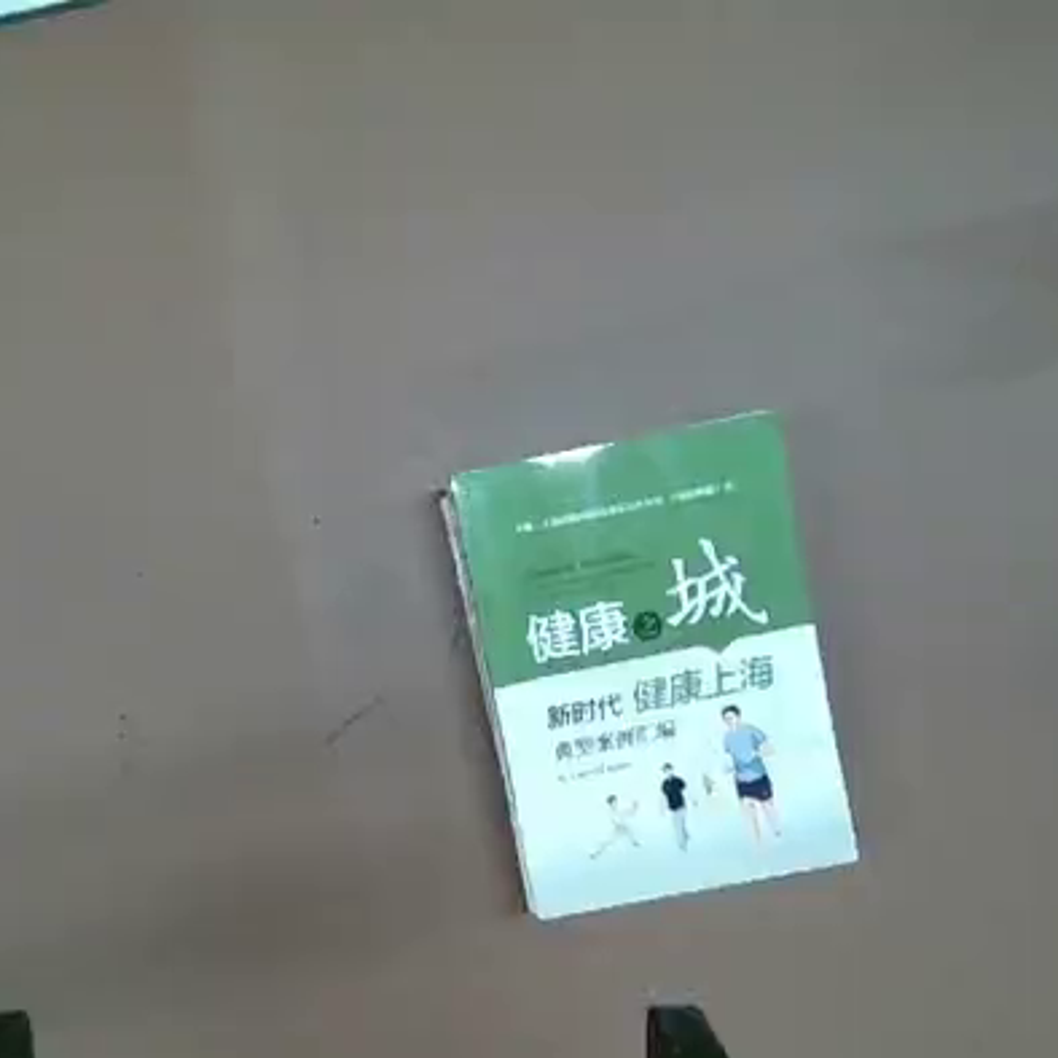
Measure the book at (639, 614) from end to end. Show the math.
Actual span ≈ 23.8 cm
Edge pixels: (607, 444), (692, 890)
Span in the image = √((692 - 607)² + (890 - 444)²) = 454 px
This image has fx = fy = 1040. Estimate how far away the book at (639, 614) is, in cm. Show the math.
Distance = focal length · actual span / span in the image = 1040 · 23.8 / 454 = 54.5 cm
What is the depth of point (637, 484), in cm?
53.6
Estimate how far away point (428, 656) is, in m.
0.58
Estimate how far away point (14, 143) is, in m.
0.57
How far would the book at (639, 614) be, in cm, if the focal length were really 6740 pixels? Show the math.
Distance = focal length · actual span / span in the image = 6740 · 23.8 / 454 = 353.3 cm
